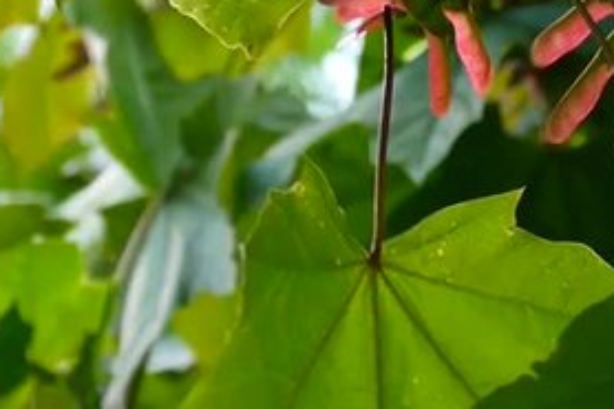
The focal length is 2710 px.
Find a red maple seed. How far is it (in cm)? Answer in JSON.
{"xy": [577, 102], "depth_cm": 66.5}
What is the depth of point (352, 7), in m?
0.657
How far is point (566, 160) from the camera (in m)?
0.901
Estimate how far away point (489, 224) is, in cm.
68.2
